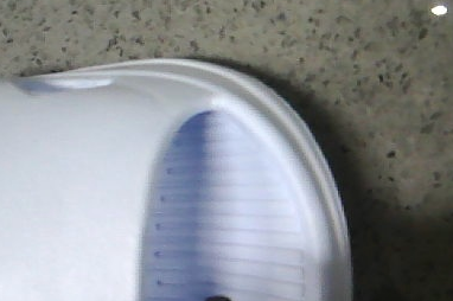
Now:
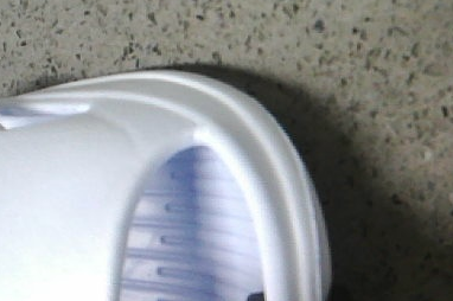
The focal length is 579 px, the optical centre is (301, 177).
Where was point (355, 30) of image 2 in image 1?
[310, 19]
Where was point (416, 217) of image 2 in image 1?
[361, 160]
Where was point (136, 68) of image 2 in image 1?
[121, 57]
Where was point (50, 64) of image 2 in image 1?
[35, 57]
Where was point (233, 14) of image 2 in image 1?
[209, 10]
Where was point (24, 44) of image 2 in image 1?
[10, 41]
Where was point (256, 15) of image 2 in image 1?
[229, 10]
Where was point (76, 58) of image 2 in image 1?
[62, 51]
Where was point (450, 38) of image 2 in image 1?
[383, 23]
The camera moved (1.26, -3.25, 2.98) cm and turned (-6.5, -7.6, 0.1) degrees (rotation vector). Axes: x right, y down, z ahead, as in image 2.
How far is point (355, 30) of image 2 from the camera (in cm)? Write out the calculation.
Same point in image 1: (310, 19)
Lens distortion: small
Without the rotation = (310, 19) rotated by (6.5, 7.6, -0.1) degrees = (389, -57)
Shift in y = -57 - 30 = -87 px
Pixels from centre = -57 - 177 = -234 px
Depth = (focal length × move down - pixels from centre × move ahead) / shift = (579 × (-3.25) - (-234) × 2.98) / (-87) = (-1881.75 - (-697.32)) / (-87) = -1184.43 / (-87) = 13.6 cm
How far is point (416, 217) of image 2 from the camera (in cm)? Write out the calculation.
Same point in image 1: (361, 160)
Lens distortion: small
Without the rotation = (361, 160) rotated by (6.5, 7.6, -0.1) degrees = (441, 92)
Shift in y = 92 - 217 = -125 px
Pixels from centre = 92 - 177 = -85 px
Depth = (focal length × move down - pixels from centre × move ahead) / shift = (579 × (-3.25) - (-85) × 2.98) / (-125) = (-1881.75 - (-253.3)) / (-125) = -1628.45 / (-125) = 13.0 cm
